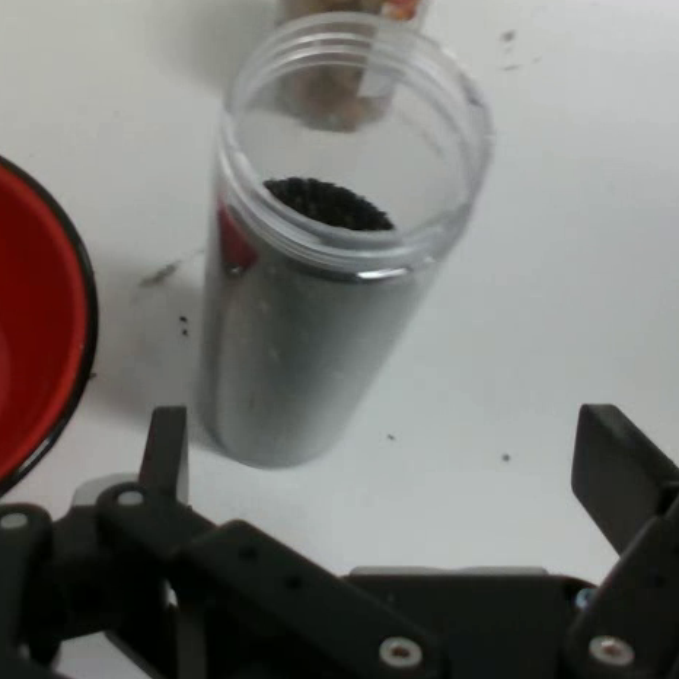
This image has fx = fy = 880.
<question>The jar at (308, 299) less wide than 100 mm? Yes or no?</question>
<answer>Yes</answer>
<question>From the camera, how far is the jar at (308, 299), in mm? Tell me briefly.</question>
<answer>Roughly 210 mm.</answer>
